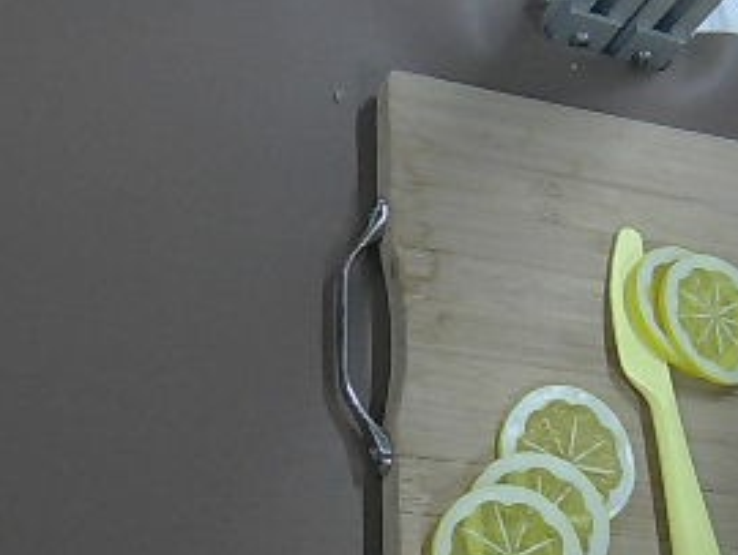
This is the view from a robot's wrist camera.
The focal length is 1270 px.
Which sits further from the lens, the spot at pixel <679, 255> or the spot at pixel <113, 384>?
spot at pixel <679, 255>
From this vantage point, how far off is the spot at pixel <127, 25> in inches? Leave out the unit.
21.0
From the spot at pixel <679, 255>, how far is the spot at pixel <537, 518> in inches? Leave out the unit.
5.7
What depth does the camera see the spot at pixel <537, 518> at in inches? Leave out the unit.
18.5
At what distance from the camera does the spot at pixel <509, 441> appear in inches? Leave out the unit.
19.2
